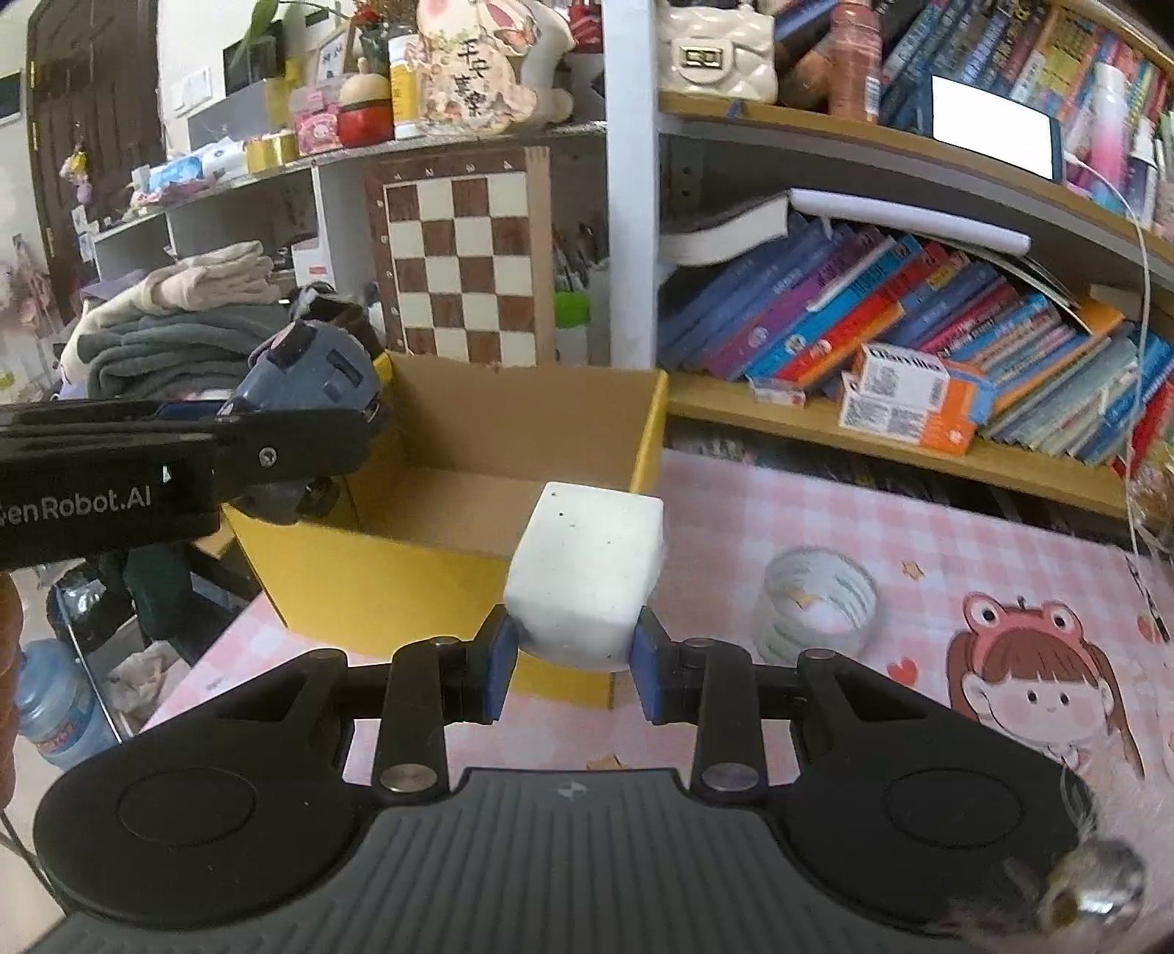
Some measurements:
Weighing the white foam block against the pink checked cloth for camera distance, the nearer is the white foam block.
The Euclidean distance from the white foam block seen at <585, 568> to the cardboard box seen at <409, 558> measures 15 centimetres.
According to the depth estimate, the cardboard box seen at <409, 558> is 26 centimetres from the camera.
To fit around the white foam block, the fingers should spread 4 centimetres.
